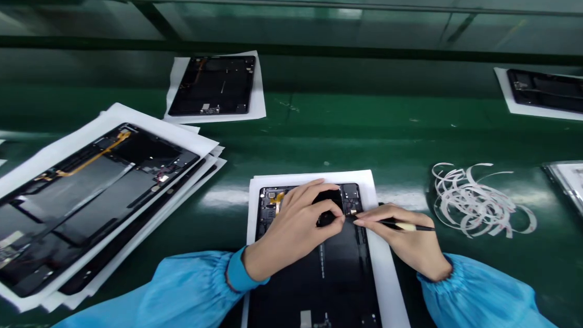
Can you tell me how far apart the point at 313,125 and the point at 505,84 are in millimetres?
490

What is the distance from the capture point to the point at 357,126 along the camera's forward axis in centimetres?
30.4

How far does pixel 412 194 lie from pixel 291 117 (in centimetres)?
30.1

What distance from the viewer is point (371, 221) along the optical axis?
20.6 cm

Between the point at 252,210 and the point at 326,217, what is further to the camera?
the point at 252,210

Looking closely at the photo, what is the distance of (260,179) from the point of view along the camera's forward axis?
285 millimetres

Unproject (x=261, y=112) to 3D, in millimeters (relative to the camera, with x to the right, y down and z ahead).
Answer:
(-60, -147, 358)

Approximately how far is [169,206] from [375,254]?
31.6cm

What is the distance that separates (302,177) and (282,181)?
3.3 cm

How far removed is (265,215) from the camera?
0.868ft

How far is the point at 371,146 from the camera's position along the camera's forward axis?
27.7cm

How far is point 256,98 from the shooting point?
37.6 centimetres

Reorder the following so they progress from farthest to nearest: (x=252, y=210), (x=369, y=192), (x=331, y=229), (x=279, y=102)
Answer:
(x=279, y=102), (x=252, y=210), (x=369, y=192), (x=331, y=229)

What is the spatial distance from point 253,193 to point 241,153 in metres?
0.112

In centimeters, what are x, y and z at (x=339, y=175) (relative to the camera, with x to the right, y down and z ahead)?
(7.9, 2.5, 25.7)

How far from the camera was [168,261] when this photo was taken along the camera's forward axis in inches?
9.33

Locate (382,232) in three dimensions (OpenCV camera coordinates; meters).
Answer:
(0.118, 0.118, 0.198)

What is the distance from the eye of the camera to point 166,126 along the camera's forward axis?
304 mm

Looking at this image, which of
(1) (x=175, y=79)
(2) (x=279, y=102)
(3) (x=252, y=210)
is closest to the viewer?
(3) (x=252, y=210)

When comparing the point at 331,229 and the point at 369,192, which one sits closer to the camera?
the point at 331,229

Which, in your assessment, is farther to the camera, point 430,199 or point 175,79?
point 175,79

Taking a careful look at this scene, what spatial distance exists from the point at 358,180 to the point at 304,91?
0.982 ft

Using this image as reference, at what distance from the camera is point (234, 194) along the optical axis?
0.978 ft
